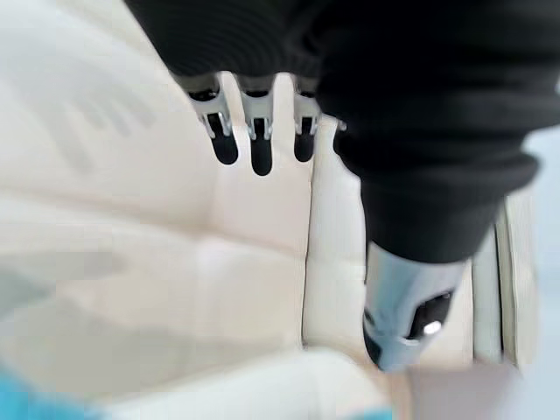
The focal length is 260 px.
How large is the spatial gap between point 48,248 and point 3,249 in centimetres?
2.7

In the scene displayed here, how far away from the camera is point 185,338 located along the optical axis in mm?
324

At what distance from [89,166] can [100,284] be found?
0.110m

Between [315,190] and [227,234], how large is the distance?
0.299 m

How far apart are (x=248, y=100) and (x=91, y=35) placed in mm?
225

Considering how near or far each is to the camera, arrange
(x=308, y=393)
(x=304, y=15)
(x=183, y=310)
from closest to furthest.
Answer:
(x=304, y=15)
(x=183, y=310)
(x=308, y=393)

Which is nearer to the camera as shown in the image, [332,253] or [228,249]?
[228,249]

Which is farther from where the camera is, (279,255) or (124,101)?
(279,255)

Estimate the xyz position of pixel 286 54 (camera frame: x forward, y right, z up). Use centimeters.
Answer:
(6.5, 0.0, 4.0)

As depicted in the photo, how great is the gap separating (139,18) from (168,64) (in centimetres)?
1.7

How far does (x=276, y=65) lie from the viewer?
71 millimetres

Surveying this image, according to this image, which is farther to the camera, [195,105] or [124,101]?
[124,101]

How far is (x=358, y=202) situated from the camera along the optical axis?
612 mm

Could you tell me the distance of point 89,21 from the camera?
0.250 metres

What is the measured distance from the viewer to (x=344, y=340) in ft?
1.784

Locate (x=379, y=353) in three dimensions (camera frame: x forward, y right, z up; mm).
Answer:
(110, 38, -56)

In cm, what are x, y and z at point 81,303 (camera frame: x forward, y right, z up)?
(23.3, -18.2, -7.5)

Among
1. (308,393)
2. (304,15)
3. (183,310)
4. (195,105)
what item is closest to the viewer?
(304,15)

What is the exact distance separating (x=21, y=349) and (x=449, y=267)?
0.287m

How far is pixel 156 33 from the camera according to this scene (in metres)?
0.063

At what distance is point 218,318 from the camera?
37.2 cm

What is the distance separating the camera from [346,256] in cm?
58.5

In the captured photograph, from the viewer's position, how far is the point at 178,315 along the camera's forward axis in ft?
1.041
